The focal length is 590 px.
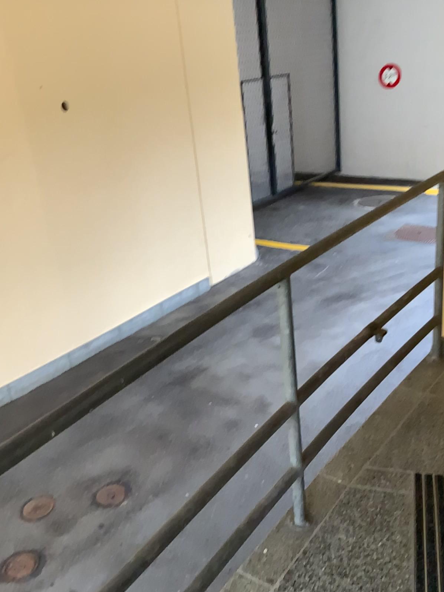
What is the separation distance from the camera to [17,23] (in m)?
4.44

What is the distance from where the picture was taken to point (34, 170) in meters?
4.75

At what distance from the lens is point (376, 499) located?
207 cm

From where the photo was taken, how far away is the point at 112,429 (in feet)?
13.7

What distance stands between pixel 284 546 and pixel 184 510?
611 mm

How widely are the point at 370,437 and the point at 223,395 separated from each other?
87.2 inches

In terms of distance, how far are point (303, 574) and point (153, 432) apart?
2457mm

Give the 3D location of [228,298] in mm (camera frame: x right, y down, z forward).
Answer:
(17, 7, 1502)

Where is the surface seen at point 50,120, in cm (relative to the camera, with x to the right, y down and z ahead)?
(-137, -141, 478)

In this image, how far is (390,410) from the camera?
259 centimetres

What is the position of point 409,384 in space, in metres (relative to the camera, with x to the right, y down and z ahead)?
(0.89, 0.42, 2.80)

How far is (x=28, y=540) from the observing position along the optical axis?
11.0 ft

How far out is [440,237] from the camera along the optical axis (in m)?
2.85

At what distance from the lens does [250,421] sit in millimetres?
4184

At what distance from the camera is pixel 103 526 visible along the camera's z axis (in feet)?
11.3

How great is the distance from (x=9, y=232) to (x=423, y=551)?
3847 millimetres
